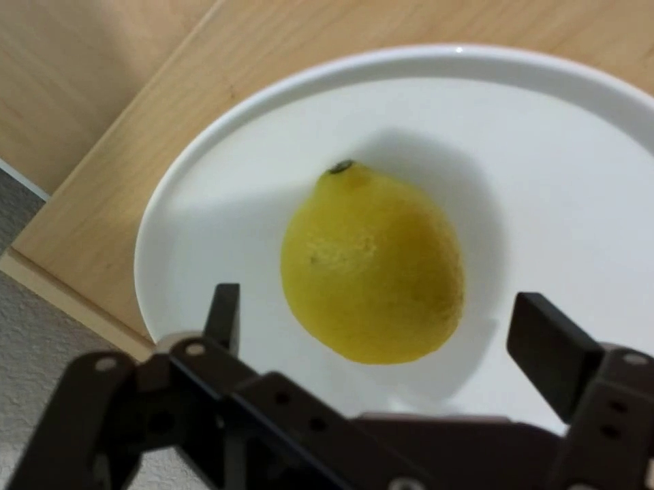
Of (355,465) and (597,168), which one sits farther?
(597,168)

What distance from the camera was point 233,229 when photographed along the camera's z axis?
0.227 meters

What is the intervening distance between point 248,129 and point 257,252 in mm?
64

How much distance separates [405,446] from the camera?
89mm

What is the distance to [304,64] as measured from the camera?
0.184m

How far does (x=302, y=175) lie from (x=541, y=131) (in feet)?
0.293

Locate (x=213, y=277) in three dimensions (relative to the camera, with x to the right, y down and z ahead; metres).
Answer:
(-0.056, 0.016, 0.244)

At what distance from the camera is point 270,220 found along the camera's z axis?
22.3 centimetres

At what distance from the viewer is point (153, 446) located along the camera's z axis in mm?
110

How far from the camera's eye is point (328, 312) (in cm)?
18.3

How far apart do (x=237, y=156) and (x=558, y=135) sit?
119mm

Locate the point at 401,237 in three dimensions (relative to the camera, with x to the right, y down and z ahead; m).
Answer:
(0.026, -0.002, 0.177)

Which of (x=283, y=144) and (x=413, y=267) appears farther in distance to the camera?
(x=283, y=144)

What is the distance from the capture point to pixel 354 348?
0.188 metres

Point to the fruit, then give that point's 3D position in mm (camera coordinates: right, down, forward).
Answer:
[374, 271], at (16, 9, 175)

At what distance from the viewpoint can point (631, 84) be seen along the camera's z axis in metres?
0.178

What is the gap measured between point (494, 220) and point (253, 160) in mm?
103

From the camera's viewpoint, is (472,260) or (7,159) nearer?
(472,260)
